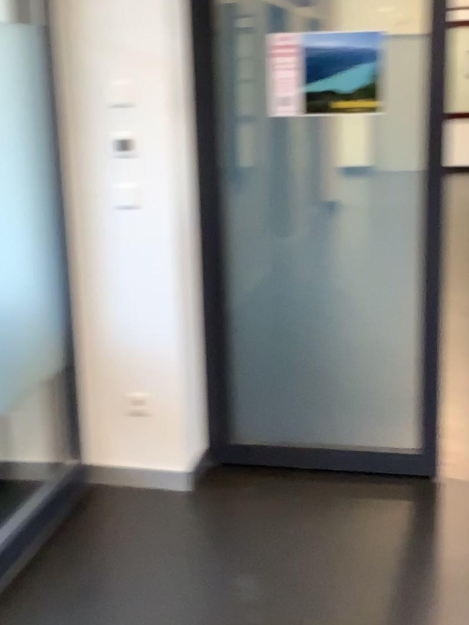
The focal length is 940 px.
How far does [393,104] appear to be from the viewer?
3.39m

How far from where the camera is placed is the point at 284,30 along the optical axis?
3441mm

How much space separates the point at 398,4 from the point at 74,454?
2103 mm

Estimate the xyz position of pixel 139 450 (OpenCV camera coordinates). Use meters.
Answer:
(-0.37, 0.54, 3.72)

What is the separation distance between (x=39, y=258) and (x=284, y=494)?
4.23 ft

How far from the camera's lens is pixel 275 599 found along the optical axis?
113 inches

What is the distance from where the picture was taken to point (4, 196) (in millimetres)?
3172

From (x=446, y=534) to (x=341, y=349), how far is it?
0.86m

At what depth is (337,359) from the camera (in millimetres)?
3762

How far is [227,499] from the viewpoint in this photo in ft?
11.8

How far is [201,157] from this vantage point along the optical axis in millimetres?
3568

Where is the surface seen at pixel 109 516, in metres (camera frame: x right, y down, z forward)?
(-0.46, 0.74, 3.46)

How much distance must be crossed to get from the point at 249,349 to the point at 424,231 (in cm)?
85

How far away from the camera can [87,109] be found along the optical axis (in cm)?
337

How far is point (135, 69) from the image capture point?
340 cm

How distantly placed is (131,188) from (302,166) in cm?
65

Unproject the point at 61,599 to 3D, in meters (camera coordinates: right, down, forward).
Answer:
(-0.53, 0.88, 2.91)
